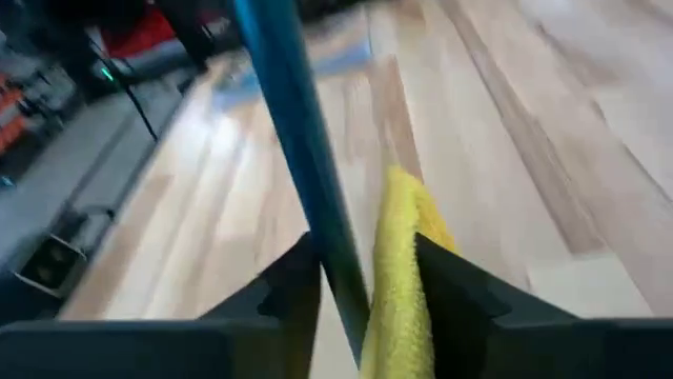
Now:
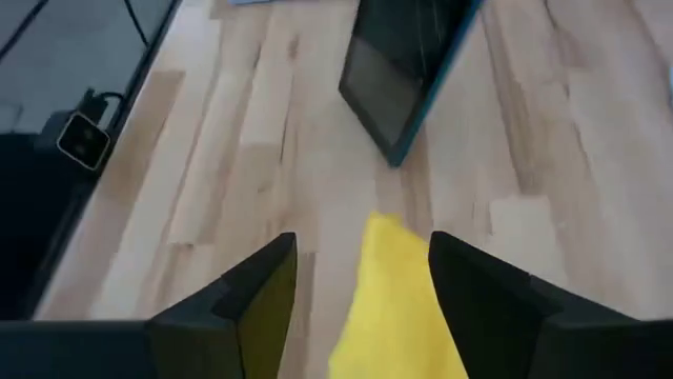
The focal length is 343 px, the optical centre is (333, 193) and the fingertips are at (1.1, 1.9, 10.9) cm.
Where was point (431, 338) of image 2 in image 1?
out of view
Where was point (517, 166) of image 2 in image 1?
[558, 216]
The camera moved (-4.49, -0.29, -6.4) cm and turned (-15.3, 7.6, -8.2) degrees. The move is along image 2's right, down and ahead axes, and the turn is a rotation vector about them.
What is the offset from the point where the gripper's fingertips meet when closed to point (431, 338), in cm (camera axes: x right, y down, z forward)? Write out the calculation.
Same point in image 1: out of view, so can't triangulate
Estimated depth ≈ 21.2 cm
Right of the camera = (x − centre x) × depth / focal length = (431 − 333) × 21.2 / 343 = 6.1 cm
Down from the camera = (y − centre y) × depth / focal length = (338 − 193) × 21.2 / 343 = 9.0 cm
Offset = (right, down, depth) − fingertips = (6.1, 9.0, 21.2) − (1.1, 1.9, 10.9) = (5.0, 7.1, 10.3) cm
Between the fingers? no
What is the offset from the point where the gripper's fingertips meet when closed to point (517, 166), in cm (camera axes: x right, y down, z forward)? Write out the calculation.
Same point in image 1: (558, 216)
Lens distortion: small
Corrected for the turn = (558, 216) rotated by (15.3, -7.6, 8.2) degrees = (500, 152)
Parallax in x = 500 − 517 = -17 px
Pixels from centre = 500 − 333 = 167 px
Depth = (focal length × move right − pixels from centre × move ahead) / parallax = (343 × (-4.49) − 167 × (-6.4)) / (-17) = (-1540.07 − (-1068.8)) / (-17) = -471.27 / (-17) = 27.7 cm
Right of the camera ≈ 15.1 cm
Down from the camera ≈ -2.1 cm
Offset = (right, down, depth) − fingertips = (15.1, -2.1, 27.7) − (1.1, 1.9, 10.9) = (14.0, -4.0, 16.8) cm
Between the fingers? no
